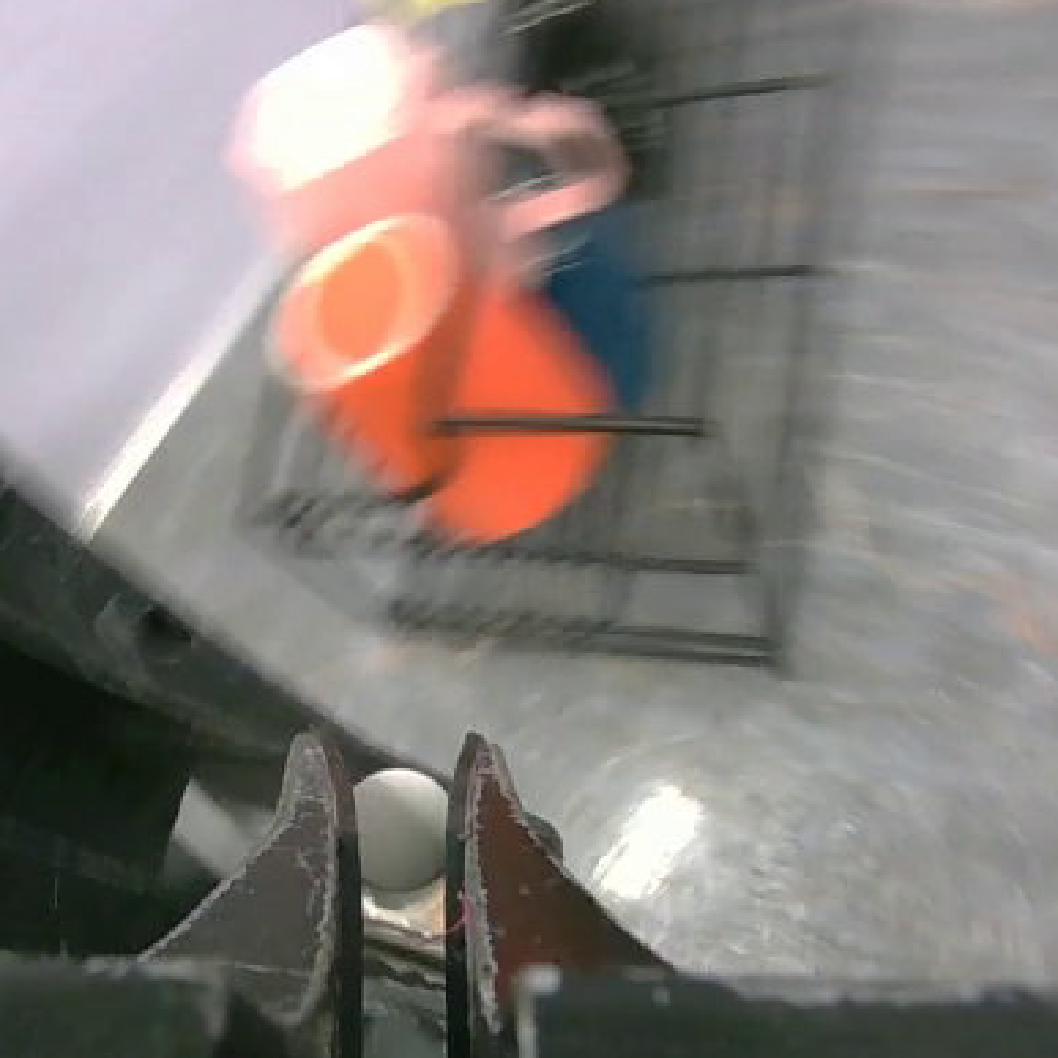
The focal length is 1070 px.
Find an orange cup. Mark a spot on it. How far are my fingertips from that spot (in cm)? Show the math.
Where the fingertips would meet: pixel (412, 767), depth ≈ 14.9 cm
Orange cup: pixel (397, 334), depth ≈ 32.8 cm
Ahead = object depth − fingertip depth = 32.8 − 14.9 = 17.9 cm
Right of the fingertips ≈ -0.7 cm
Down from the fingertips ≈ -10.8 cm
Total distance = √(ahead² + right² + down²) = √(17.9² + (-0.7)² + (-10.8)²) = 20.9 cm
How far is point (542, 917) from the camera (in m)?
0.086
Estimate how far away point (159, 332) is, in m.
0.726
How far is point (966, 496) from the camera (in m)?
0.488
